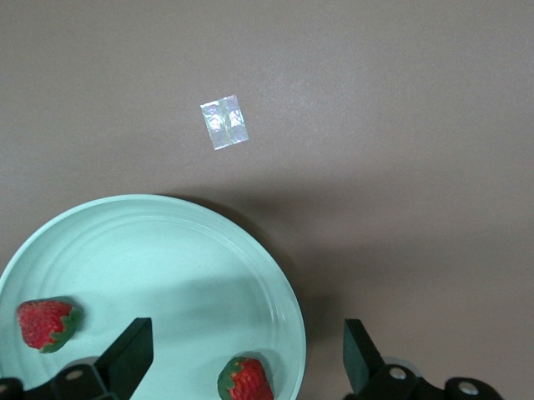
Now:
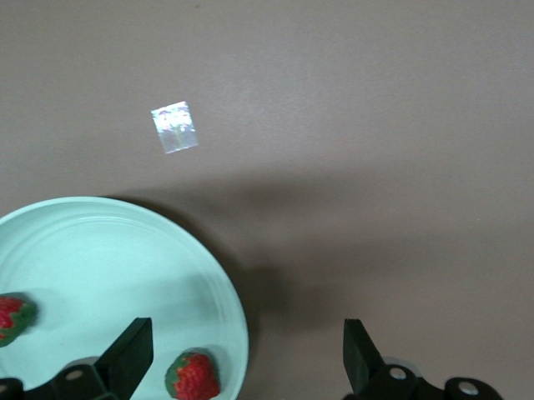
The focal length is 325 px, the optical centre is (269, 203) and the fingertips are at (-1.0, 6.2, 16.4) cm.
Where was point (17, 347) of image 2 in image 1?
[64, 353]
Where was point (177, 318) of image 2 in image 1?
[225, 321]
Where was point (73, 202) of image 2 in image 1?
[124, 200]
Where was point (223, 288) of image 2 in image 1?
[276, 289]
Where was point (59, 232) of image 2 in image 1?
[106, 234]
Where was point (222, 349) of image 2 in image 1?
[275, 353]
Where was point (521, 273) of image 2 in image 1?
out of view
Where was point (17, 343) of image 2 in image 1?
[65, 349]
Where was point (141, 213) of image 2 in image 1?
[192, 211]
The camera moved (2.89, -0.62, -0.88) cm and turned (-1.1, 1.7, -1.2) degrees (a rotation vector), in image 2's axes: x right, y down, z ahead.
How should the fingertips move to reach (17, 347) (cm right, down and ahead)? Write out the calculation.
In image 1: (64, 353)
Lens distortion: small
Without the rotation = (64, 353) rotated by (1.1, -1.7, 1.2) degrees = (49, 344)
Disparity in x = 49 - 17 = 32 px
Pixels from centre = 49 - 269 = -220 px
Depth = (focal length * move right - pixels from centre * move ahead) / disparity = (325 * 2.89 - (-220) * (-0.88)) / 32 = (939.25 - 193.6) / 32 = 745.65 / 32 = 23.3 cm
Right of the camera ≈ -18.3 cm
Down from the camera ≈ 10.5 cm
Offset = (right, down, depth) - fingertips = (-18.3, 10.5, 23.3) - (-1.0, 6.2, 16.4) = (-17.3, 4.3, 6.9) cm
Between the fingers? no
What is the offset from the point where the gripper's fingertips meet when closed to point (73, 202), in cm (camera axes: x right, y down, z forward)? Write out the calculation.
In image 1: (124, 200)
Lens distortion: small
Without the rotation = (124, 200) rotated by (1.1, -1.7, 1.2) degrees = (112, 190)
Disparity in x = 112 - 73 = 39 px
Pixels from centre = 112 - 269 = -157 px
Depth = (focal length * move right - pixels from centre * move ahead) / disparity = (325 * 2.89 - (-157) * (-0.88)) / 39 = (939.25 - 138.16) / 39 = 801.09 / 39 = 20.5 cm
Right of the camera ≈ -12.6 cm
Down from the camera ≈ -0.1 cm
Offset = (right, down, depth) - fingertips = (-12.6, -0.1, 20.5) - (-1.0, 6.2, 16.4) = (-11.6, -6.3, 4.1) cm
Between the fingers? no
